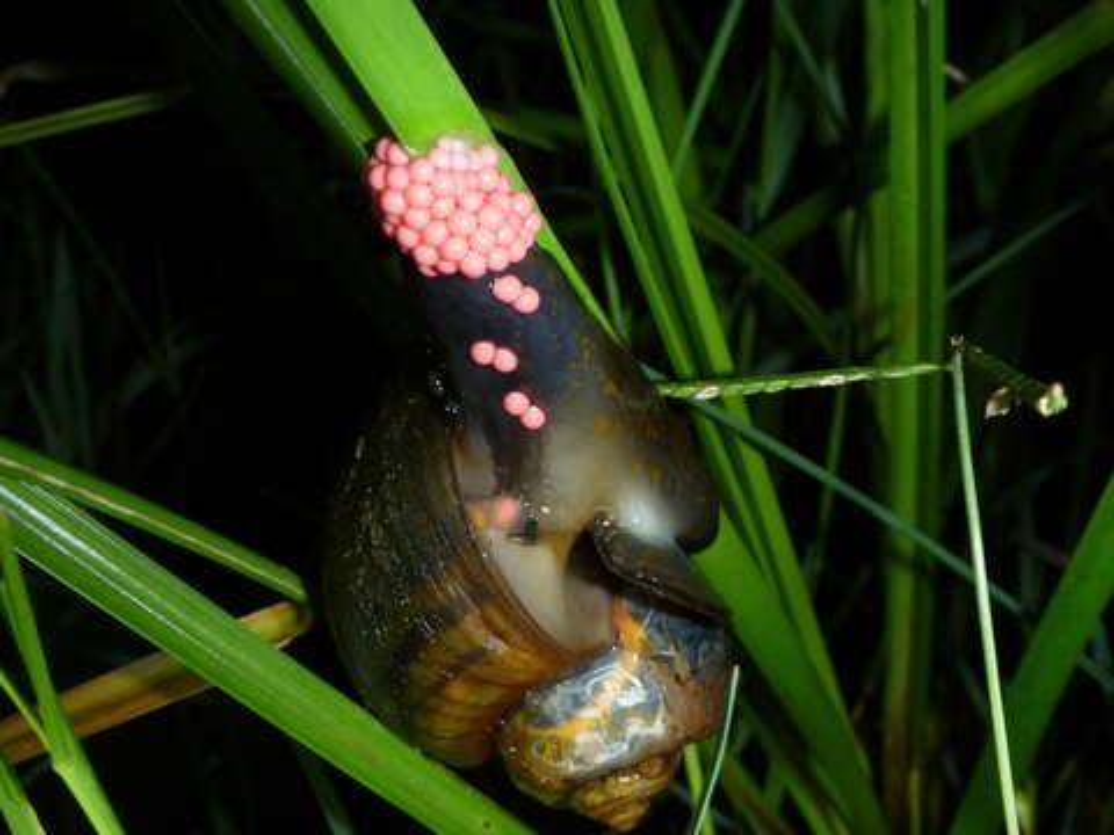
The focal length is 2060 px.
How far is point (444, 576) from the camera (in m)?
0.19
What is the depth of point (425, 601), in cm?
19.2
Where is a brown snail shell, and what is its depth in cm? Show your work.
Position in the image: (497, 645)
Edges: (340, 497), (669, 771)
Size in pixels = √((669 − 340)² + (771 − 497)²) = 428 px
True size ≈ 4.2 cm
Depth = focal length × true size ÷ size in pixels = 2060 × 4.2 ÷ 428 = 20.2 cm
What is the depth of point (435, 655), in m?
0.20
